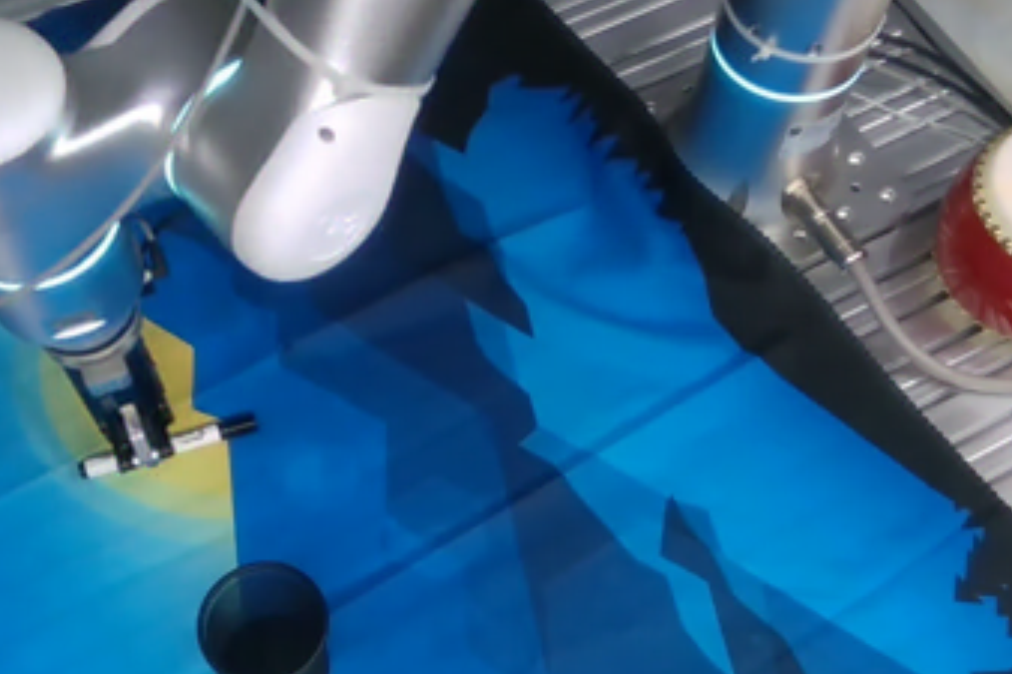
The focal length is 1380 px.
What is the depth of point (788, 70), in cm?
105.6
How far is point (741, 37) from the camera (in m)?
1.06
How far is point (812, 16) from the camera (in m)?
1.01
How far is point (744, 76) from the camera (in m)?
1.09
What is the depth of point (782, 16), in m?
1.02
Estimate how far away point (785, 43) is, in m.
1.03
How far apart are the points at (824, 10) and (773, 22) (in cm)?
4.0
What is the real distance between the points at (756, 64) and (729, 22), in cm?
3.9
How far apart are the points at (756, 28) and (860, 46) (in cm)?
8.2
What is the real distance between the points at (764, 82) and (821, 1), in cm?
9.4
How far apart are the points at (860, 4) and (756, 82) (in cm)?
10.6
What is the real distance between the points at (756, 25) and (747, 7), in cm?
1.5
